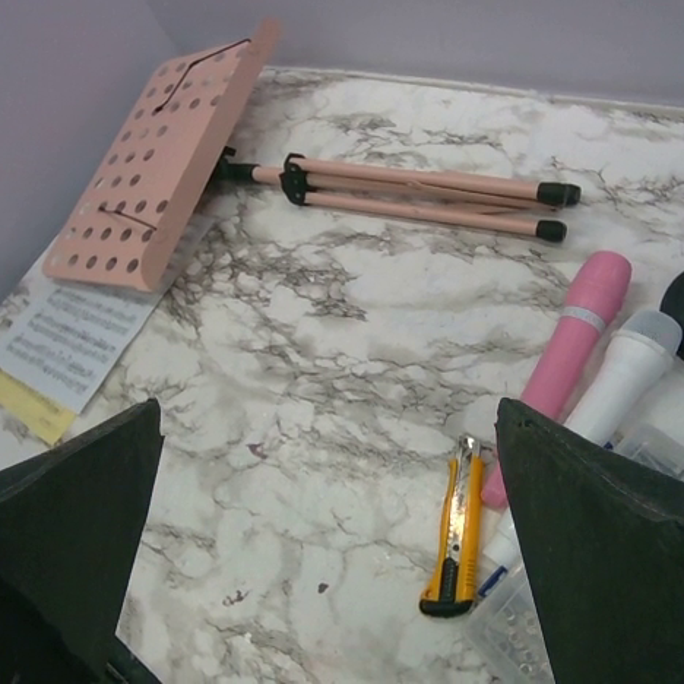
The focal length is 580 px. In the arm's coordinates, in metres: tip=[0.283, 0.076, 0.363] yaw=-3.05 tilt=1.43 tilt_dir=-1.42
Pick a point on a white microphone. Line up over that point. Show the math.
White microphone: pixel (645, 344)
Spot straight below the gripper: (495, 581)
Offset right in the image ≈ 0.136 m
Offset up in the image ≈ 0.159 m
Image right, in the arm's axes = (cos(yaw), sin(yaw)) = (cos(-3.05), sin(-3.05)) = (-0.996, -0.091)
Image up, in the arm's axes = (-sin(yaw), cos(yaw)) = (0.091, -0.996)
Move = offset right × image right + offset up × image up = 0.136 × (-0.996, -0.091) + 0.159 × (0.091, -0.996) = (-0.121, -0.171) m
New position = tip + move = (0.283, 0.076) + (-0.121, -0.171) = (0.162, -0.095) m
Length of the move = √((-0.121)² + (-0.171)²) = 0.209 m
Already lined up (within 0.02 m)? 0.209 ≥ 0.02, so no
